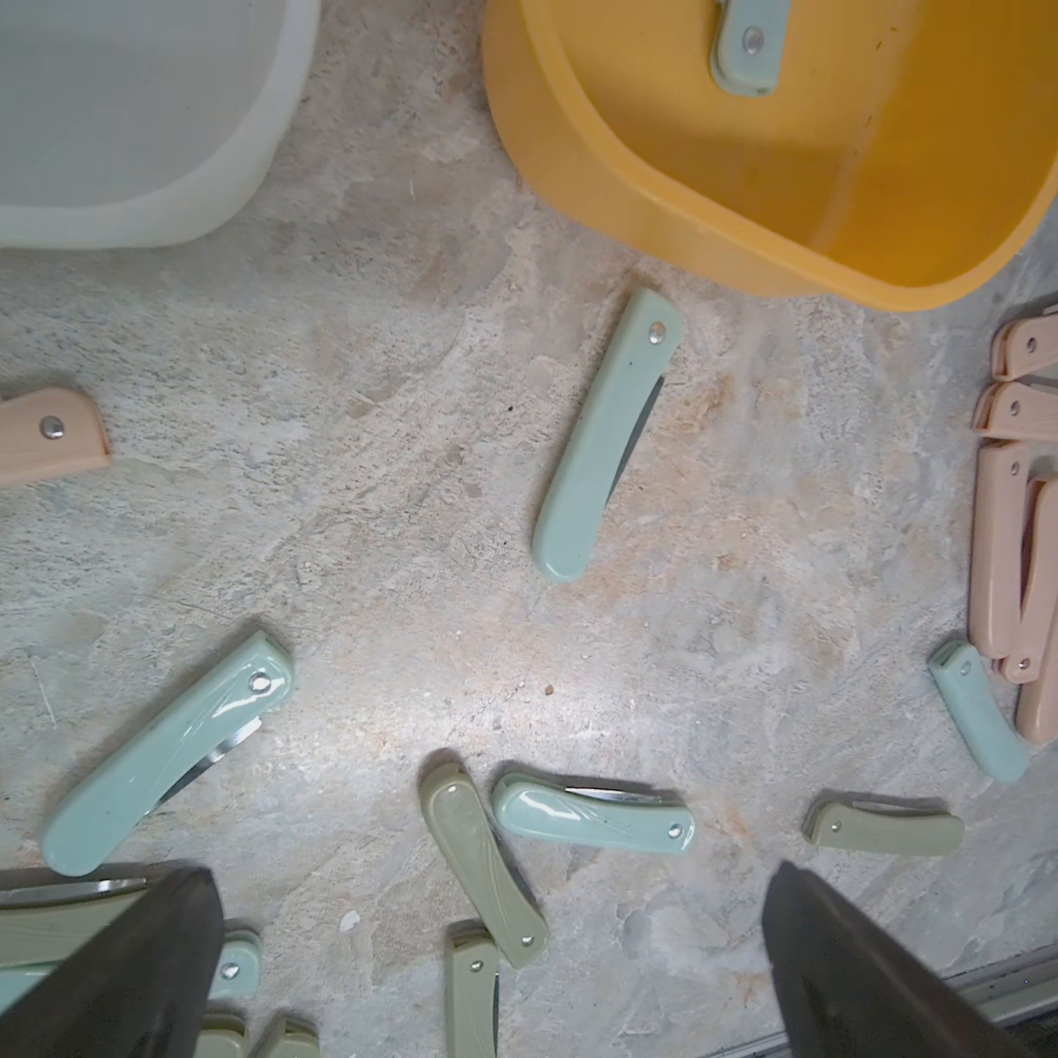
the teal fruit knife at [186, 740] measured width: 22 millimeters
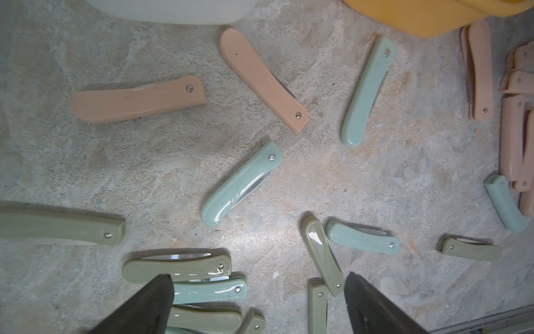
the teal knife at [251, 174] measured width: 23 millimeters
